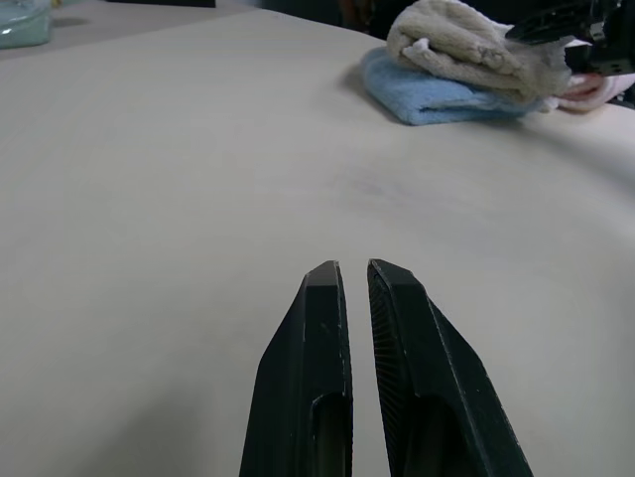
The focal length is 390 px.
Straight-line distance, the point at (577, 33) to the point at (388, 134)? In m, please. -> Approximately 0.172 metres.
Find any towels and give the pixel. -> (467, 45)
